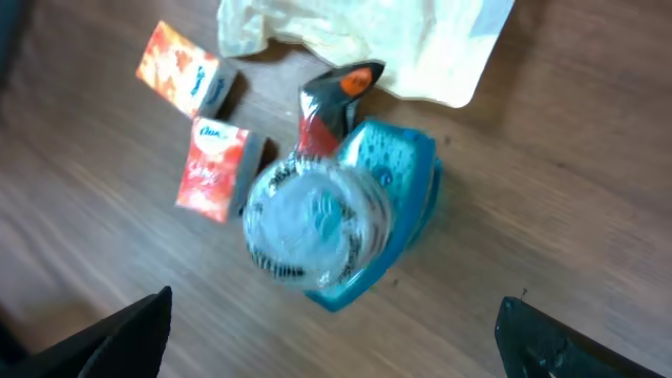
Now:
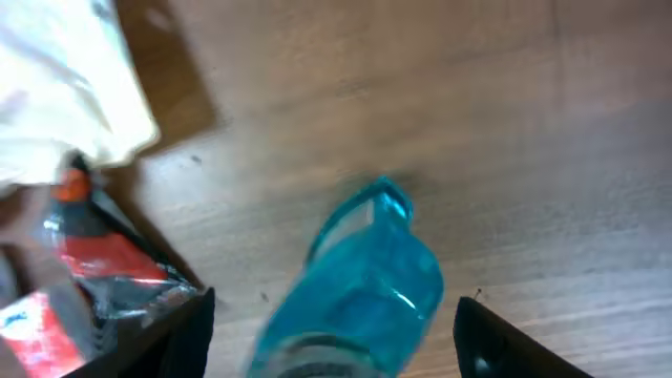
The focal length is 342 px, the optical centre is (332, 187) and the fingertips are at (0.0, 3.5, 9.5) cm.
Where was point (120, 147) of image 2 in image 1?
[409, 84]
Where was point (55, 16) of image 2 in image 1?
out of view
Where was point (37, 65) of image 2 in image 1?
out of view
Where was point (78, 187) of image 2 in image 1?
[360, 87]
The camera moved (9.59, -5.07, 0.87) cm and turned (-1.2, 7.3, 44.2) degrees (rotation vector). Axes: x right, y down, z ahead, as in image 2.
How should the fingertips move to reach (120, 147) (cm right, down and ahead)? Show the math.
Match in image 1: (409, 84)
Lens distortion: small
With the camera's turn undone = (409, 84) rotated by (1.2, -7.3, -44.2) degrees = (273, 69)
Shift in x = 273 - 120 = 153 px
Pixels from centre = 273 - 332 = -59 px
Depth = (focal length * move right - pixels from centre * move ahead) / shift = (342 * 9.59 - (-59) * 0.87) / 153 = (3279.78 - (-51.33)) / 153 = 3331.11 / 153 = 21.8 cm
Right of the camera ≈ -13.7 cm
Down from the camera ≈ -2.6 cm
Offset = (right, down, depth) - fingertips = (-13.7, -2.6, 21.8) - (0.0, 3.5, 9.5) = (-13.7, -6.1, 12.3) cm
Between the fingers? no
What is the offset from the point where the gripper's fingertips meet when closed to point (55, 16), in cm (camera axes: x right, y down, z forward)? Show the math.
Match in image 1: out of view, so can't triangulate
Estimated depth ≈ 19.4 cm
Right of the camera ≈ -16.0 cm
Down from the camera ≈ -9.9 cm
Offset = (right, down, depth) - fingertips = (-16.0, -9.9, 19.4) - (0.0, 3.5, 9.5) = (-16.0, -13.4, 9.9) cm
Between the fingers? no
